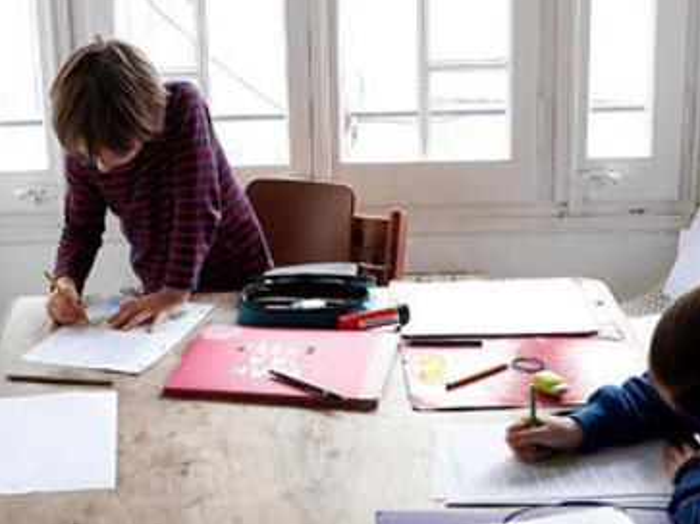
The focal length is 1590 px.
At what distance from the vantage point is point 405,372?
9.42ft

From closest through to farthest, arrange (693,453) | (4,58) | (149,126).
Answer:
(693,453), (149,126), (4,58)

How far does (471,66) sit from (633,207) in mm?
612

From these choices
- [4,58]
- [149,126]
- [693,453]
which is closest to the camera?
[693,453]

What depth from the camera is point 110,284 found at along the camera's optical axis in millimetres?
4555

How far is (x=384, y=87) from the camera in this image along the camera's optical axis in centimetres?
448

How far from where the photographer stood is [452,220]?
4540 millimetres

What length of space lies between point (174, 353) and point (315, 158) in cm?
157

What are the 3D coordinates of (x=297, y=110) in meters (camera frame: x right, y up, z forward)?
(-0.15, 0.42, 4.45)

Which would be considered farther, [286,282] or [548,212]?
[548,212]

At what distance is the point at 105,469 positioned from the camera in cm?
251

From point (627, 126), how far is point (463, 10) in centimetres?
58

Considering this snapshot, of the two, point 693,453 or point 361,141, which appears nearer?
point 693,453

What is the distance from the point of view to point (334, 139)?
14.7ft

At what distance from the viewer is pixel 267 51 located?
14.6 ft

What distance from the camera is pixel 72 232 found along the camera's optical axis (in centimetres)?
353

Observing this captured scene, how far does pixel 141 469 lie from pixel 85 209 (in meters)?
1.12

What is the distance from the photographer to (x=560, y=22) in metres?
4.37

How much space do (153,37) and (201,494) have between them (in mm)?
2256

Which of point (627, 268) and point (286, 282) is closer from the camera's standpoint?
point (286, 282)

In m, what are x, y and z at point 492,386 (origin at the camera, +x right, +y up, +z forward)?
(0.25, -0.22, 2.79)

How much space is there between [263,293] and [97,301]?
1.20 feet

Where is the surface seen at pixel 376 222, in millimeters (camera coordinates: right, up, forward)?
(64, 94, 3778)
